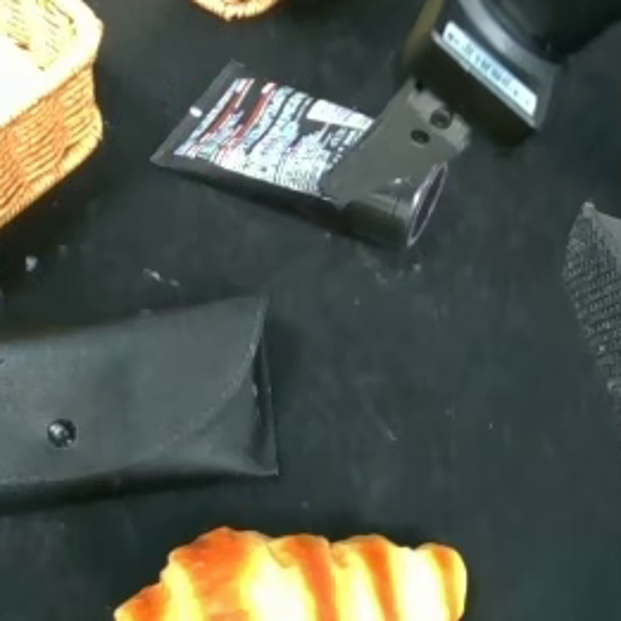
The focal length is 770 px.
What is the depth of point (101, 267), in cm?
34.9
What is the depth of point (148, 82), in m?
0.403
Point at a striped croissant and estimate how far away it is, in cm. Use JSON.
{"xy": [274, 612], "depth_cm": 24.4}
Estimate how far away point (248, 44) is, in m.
0.422
